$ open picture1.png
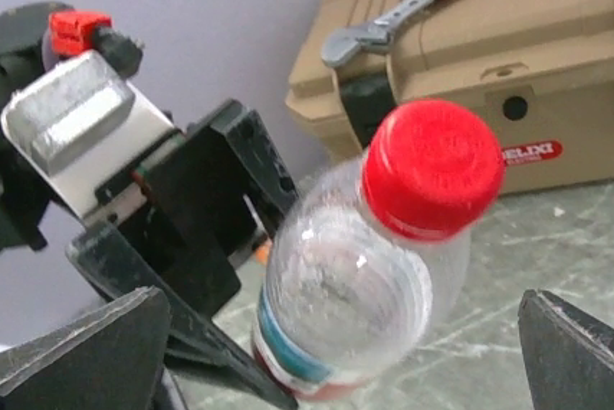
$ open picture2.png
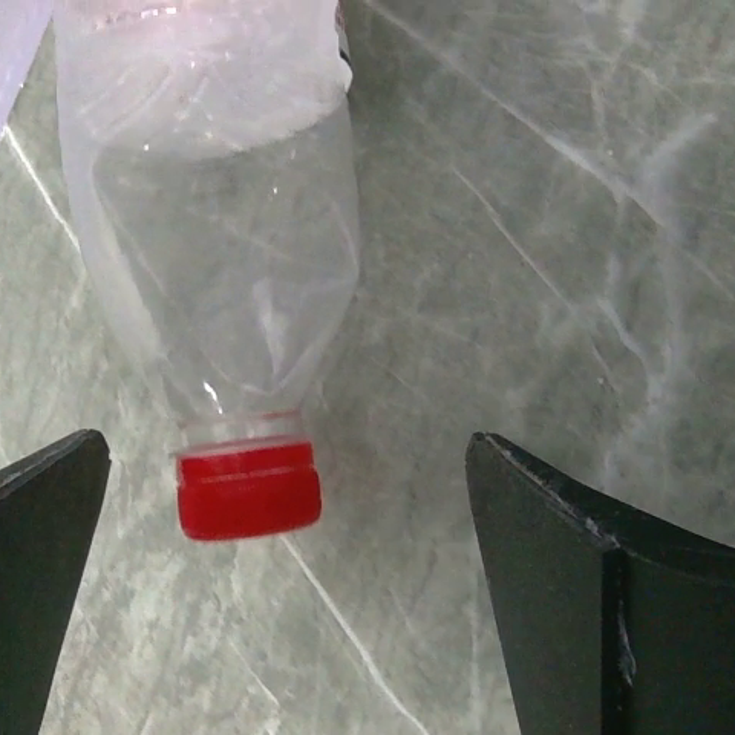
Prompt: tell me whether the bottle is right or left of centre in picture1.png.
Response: Right

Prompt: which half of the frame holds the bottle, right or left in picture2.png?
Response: Left

